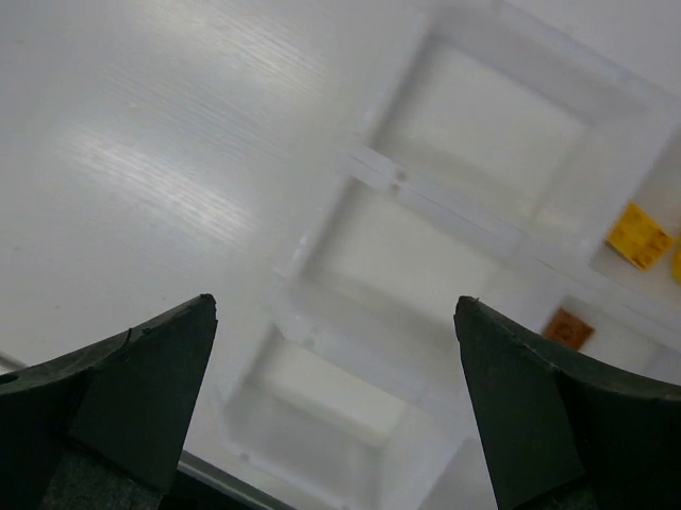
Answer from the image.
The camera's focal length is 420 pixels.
### Scanning the photo from top to bottom, which of the yellow brick at <640, 236> or the orange-brown brick at <567, 327> would you reach last?
The orange-brown brick.

### If the frame stays fixed, which way must the picture move to put the yellow brick at <640, 236> in the centre, right or left?
Left.

